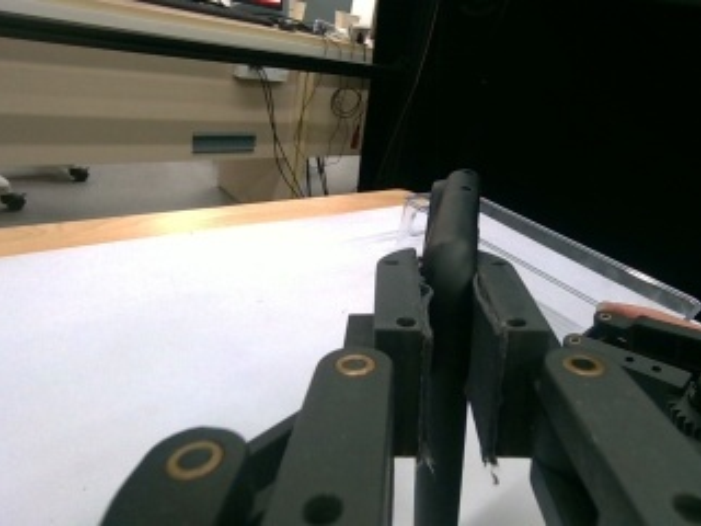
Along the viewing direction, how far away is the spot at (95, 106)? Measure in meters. 1.32 m
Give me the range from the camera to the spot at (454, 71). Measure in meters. 1.47 m
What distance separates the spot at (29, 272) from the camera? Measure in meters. 0.37 m
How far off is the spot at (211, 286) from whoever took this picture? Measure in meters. 0.40 m
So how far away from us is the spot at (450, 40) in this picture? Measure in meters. 1.43 m
